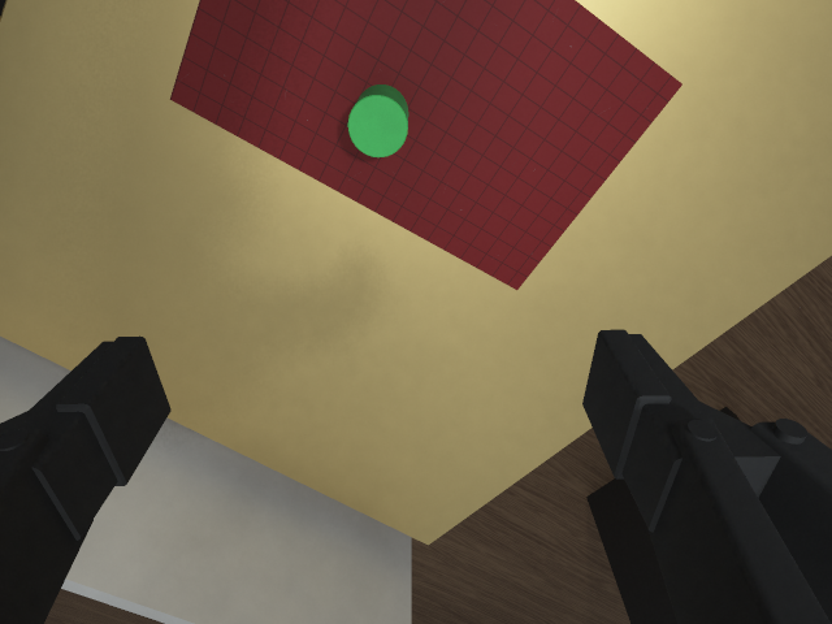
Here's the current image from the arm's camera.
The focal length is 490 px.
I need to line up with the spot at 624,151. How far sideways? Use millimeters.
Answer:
In the left-right direction, the spot at 624,151 is displaced from the claw by 199 millimeters to the right.
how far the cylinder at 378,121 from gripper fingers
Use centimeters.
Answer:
Right now, the cylinder at 378,121 is 29.5 centimeters from the gripper tips.
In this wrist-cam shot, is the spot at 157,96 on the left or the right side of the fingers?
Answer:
Measured against the claw, the spot at 157,96 lies left.
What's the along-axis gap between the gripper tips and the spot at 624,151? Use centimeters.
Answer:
The gripper's remaining advance to be level with the spot at 624,151 is 35.2 centimeters.
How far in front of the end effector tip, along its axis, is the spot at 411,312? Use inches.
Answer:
The approach-axis offset between the TCP and the spot at 411,312 is 14.0 inches.
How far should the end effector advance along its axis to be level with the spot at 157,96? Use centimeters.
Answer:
The approach-axis offset between the TCP and the spot at 157,96 is 35.6 centimeters.
